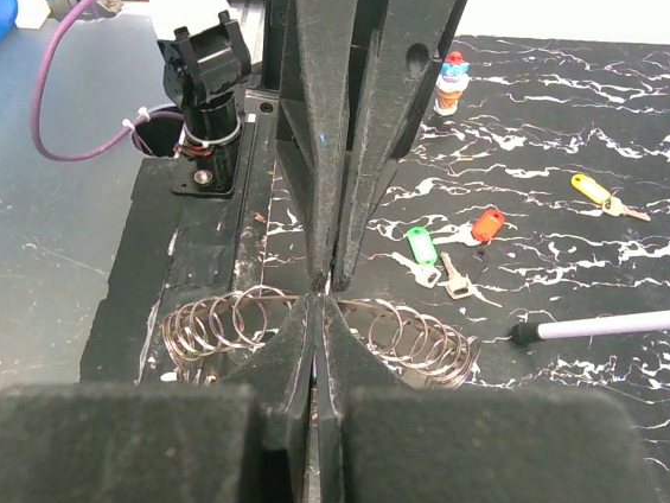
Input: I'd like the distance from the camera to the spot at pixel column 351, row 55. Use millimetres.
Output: It's roughly 157 millimetres from the lens.
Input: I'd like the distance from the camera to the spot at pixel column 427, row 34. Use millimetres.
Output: It's roughly 145 millimetres from the lens.
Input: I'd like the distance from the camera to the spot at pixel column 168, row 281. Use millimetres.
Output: It's roughly 453 millimetres from the lens.
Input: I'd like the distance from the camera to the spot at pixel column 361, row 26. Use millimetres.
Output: It's roughly 155 millimetres from the lens.
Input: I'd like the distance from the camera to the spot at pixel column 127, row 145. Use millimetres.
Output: It's roughly 553 millimetres from the lens.
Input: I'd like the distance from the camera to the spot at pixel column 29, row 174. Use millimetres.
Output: It's roughly 519 millimetres from the lens.
